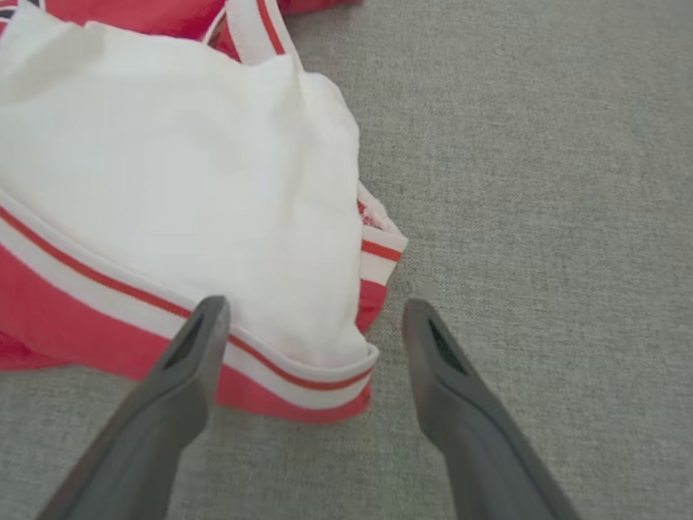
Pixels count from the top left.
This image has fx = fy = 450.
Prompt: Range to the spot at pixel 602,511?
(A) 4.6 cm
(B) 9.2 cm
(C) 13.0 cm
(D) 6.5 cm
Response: (C) 13.0 cm

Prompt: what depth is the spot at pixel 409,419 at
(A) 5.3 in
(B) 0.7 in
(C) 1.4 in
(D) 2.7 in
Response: (A) 5.3 in

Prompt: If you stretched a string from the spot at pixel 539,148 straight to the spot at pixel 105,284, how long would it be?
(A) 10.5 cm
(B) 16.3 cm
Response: (B) 16.3 cm

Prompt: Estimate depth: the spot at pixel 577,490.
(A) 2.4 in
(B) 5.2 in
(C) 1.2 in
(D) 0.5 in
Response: (B) 5.2 in

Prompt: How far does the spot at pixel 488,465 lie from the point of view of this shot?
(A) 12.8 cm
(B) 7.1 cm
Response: (B) 7.1 cm

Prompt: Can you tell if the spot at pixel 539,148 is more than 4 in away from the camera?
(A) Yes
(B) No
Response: (A) Yes

